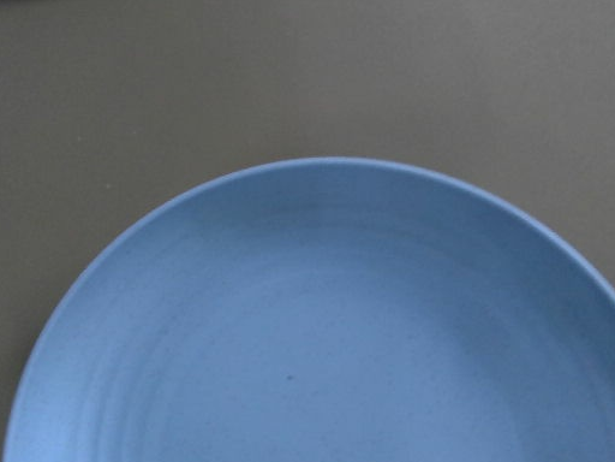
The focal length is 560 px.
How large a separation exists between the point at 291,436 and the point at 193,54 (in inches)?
6.08

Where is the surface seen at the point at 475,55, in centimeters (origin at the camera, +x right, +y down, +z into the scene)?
(6.5, -6.8, 21.3)

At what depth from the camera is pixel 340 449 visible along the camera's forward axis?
0.672 ft

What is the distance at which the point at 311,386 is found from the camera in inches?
8.19

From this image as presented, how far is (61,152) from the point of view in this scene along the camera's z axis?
9.05 inches

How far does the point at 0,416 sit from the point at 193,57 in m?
0.164

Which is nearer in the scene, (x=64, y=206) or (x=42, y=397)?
(x=42, y=397)

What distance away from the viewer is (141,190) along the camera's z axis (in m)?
0.225

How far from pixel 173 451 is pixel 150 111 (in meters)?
0.133

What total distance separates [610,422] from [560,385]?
1.9 cm

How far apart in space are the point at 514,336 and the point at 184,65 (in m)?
0.165

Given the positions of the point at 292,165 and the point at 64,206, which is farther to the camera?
the point at 64,206

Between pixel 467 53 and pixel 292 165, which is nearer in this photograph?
pixel 292 165

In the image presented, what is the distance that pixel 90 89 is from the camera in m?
0.230

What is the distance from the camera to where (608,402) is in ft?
0.614

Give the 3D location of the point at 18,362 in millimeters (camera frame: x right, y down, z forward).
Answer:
(-116, 53, 225)

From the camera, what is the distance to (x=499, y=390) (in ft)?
0.653

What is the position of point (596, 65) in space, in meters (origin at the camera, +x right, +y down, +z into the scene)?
(0.109, -0.063, 0.207)

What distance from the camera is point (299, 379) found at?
209 mm

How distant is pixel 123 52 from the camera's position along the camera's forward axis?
0.230 metres

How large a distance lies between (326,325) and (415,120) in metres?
0.085
